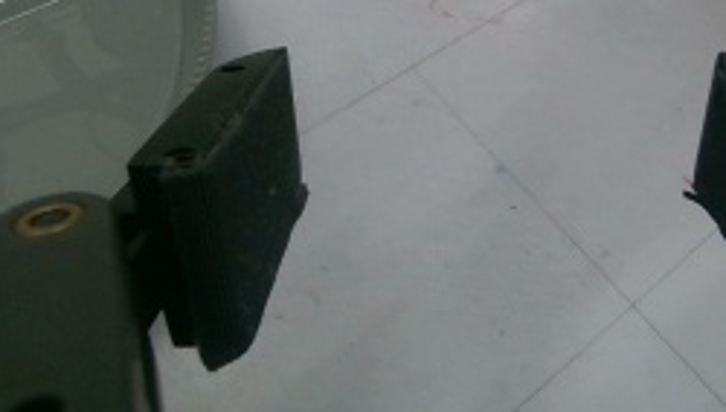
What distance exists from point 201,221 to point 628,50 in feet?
0.506

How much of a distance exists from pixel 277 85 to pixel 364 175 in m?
0.074

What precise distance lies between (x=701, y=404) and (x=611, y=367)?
2.2 cm

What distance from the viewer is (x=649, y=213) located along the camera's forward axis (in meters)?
0.162

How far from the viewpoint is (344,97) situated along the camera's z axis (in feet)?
0.612

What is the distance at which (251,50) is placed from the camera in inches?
7.75

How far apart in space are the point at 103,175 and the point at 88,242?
112 mm

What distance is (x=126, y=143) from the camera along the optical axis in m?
0.185

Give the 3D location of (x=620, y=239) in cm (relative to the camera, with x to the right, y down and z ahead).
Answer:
(6.8, 0.9, 16.0)

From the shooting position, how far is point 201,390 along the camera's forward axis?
6.11 inches

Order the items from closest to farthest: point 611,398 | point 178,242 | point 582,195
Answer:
point 178,242 < point 611,398 < point 582,195

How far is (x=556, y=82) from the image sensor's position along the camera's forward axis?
0.598ft

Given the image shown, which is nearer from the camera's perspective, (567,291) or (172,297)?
(172,297)

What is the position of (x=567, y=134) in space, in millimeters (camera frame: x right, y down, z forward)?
(59, -20, 174)

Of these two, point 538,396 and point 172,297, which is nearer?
point 172,297

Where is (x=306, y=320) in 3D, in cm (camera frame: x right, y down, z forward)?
(-1.3, 2.8, 16.0)

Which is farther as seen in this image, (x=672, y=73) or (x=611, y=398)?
(x=672, y=73)

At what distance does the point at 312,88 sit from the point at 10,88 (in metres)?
0.086

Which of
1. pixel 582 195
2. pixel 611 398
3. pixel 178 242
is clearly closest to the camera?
pixel 178 242

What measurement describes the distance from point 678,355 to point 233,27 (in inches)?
6.23

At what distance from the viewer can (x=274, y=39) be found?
0.198 m

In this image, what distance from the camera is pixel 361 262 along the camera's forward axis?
0.165 m

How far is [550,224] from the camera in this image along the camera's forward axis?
0.164m
